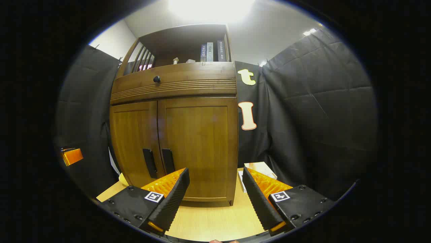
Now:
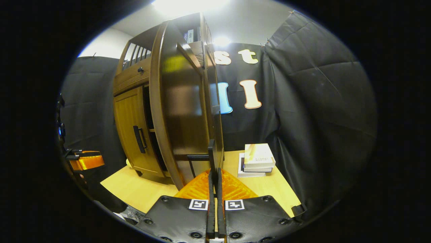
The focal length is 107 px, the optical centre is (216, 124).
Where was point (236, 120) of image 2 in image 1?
hidden
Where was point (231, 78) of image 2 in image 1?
hidden
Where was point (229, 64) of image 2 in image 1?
hidden
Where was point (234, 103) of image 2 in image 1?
hidden
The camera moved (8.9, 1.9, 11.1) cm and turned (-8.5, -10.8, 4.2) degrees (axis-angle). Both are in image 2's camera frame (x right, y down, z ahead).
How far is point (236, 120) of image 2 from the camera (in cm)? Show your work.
Match in image 1: hidden, so can't triangulate
Depth by eye ≈ 71.3 cm
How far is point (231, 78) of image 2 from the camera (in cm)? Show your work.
Match in image 1: hidden, so can't triangulate
Depth by eye ≈ 67.6 cm
